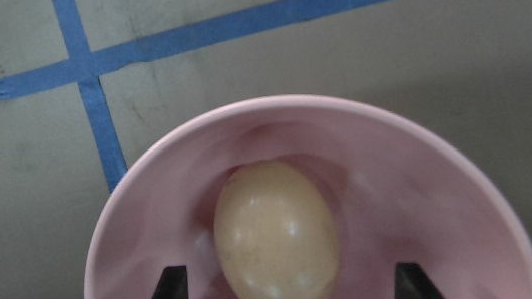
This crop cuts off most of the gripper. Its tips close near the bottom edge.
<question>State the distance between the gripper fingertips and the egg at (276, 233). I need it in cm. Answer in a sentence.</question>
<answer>From the fingertips, the distance to the egg at (276, 233) comes to 2.1 cm.</answer>
